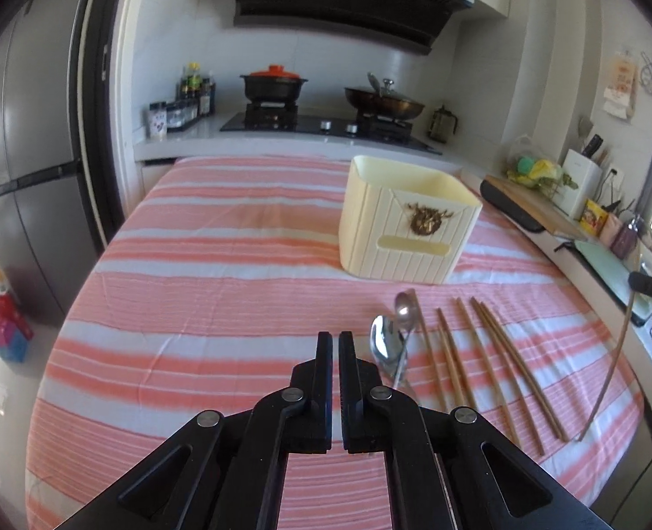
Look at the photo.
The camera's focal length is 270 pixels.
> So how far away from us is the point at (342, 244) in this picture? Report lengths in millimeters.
Looks like 358 millimeters.
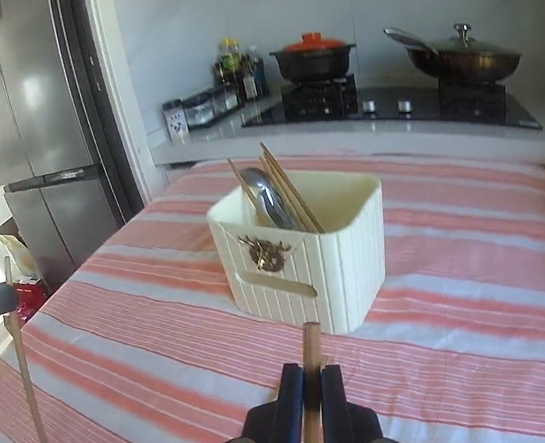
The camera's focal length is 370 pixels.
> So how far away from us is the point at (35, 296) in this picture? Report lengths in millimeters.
Looks like 1577 millimeters.
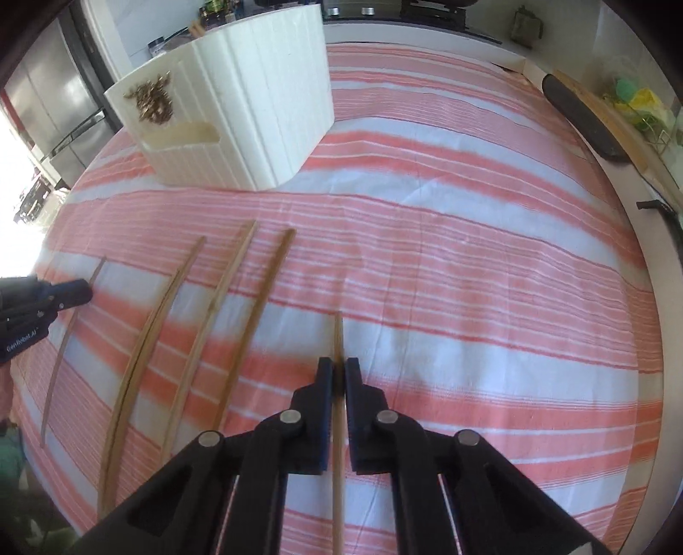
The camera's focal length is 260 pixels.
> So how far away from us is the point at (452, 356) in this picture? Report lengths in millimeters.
Looks like 121 millimeters.
